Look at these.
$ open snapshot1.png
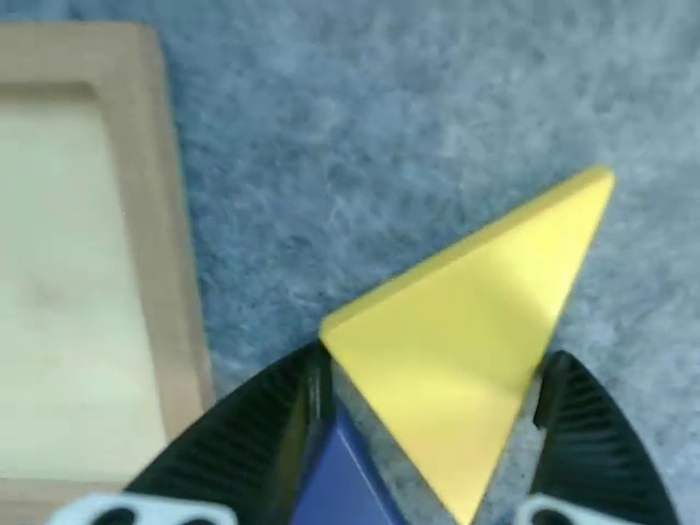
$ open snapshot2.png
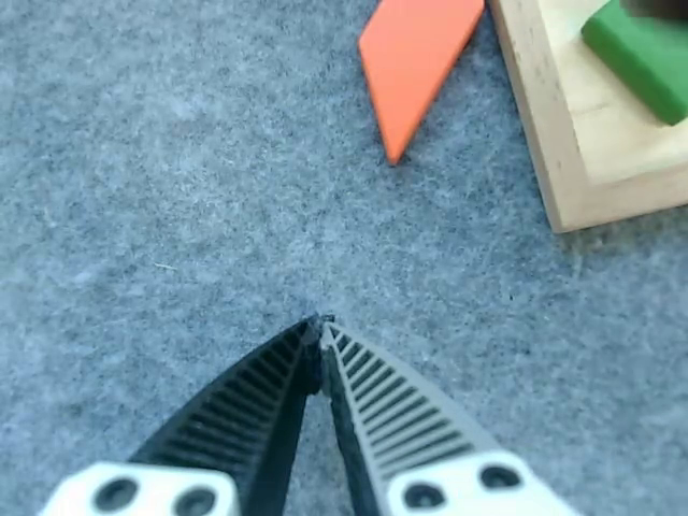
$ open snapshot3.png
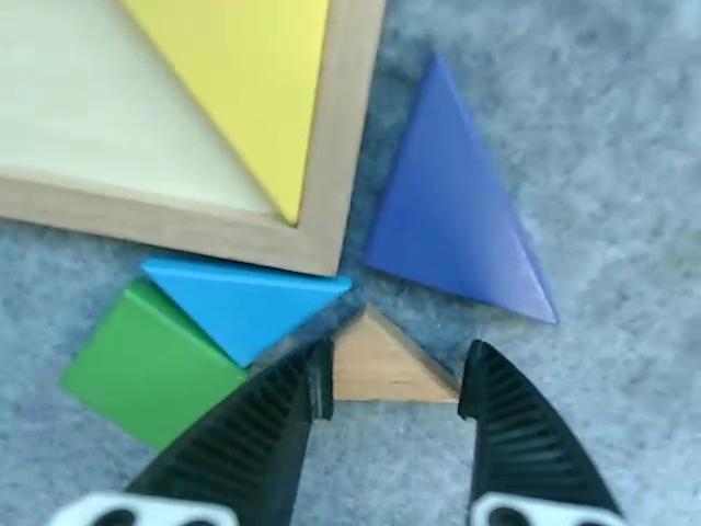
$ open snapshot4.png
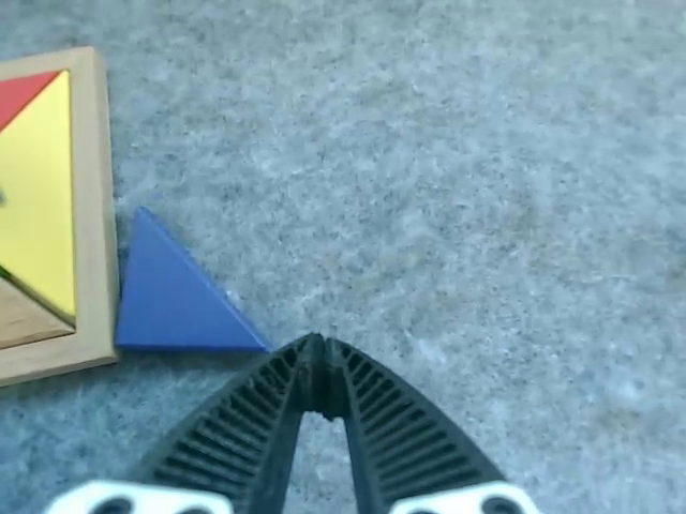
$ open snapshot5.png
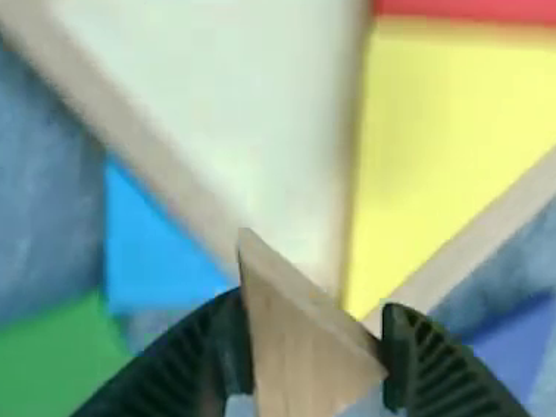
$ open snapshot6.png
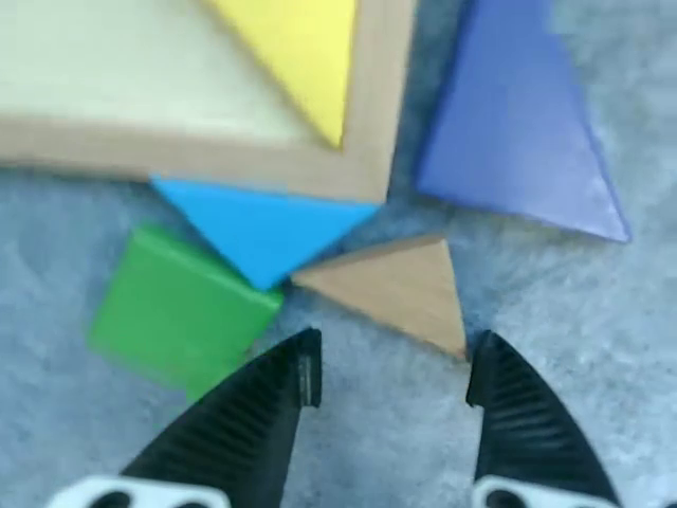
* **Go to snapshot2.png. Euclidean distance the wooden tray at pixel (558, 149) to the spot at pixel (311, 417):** 9cm
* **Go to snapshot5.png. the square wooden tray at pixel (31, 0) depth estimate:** 14cm
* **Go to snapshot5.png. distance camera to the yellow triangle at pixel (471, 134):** 16cm
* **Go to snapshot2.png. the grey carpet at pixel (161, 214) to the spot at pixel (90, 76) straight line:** 5cm
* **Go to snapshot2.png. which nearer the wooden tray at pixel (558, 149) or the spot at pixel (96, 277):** the wooden tray at pixel (558, 149)
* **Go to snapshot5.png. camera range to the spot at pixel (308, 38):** 15cm
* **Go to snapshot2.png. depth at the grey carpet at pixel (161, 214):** 14cm
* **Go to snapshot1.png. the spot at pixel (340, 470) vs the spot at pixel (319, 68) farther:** the spot at pixel (340, 470)
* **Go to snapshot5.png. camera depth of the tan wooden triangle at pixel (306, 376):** 12cm
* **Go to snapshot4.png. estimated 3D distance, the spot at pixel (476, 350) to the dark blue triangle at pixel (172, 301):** 10cm
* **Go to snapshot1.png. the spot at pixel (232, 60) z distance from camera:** 10cm
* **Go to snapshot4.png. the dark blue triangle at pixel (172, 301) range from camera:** 15cm
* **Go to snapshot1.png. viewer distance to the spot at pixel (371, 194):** 11cm
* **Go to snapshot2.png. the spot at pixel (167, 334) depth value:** 14cm
